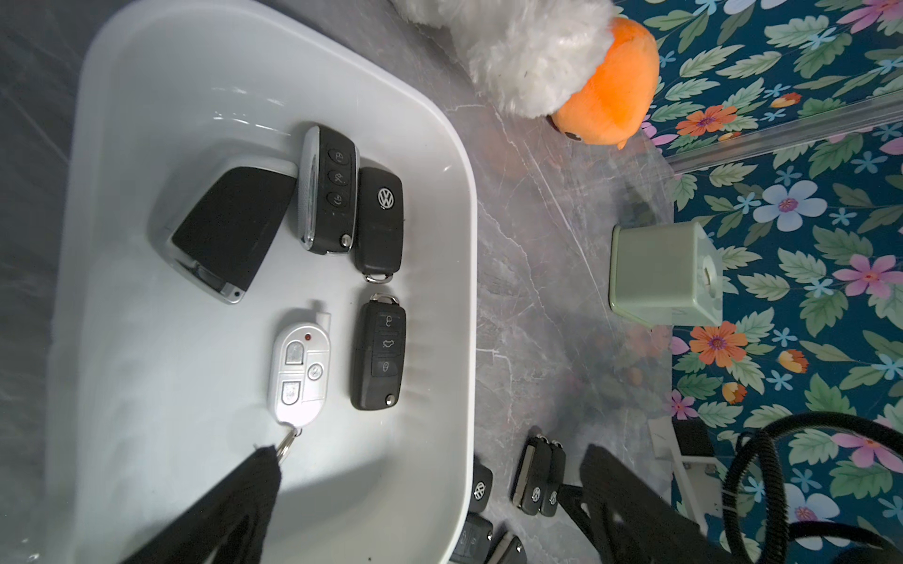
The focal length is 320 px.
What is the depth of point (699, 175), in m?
0.737
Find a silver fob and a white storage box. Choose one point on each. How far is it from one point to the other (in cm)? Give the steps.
Silver fob: at (299, 372), depth ≈ 17.4 cm
White storage box: at (245, 73), depth ≈ 13.4 cm
Offset in the image plane ≈ 12.9 cm
Depth offset = 17.4 - 13.4 = 4.0 cm
Distance = √(offset in the image plane² + depth offset²) = √(12.9² + 4.0²) = 13.5 cm
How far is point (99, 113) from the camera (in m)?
0.092
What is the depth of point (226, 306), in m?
0.164
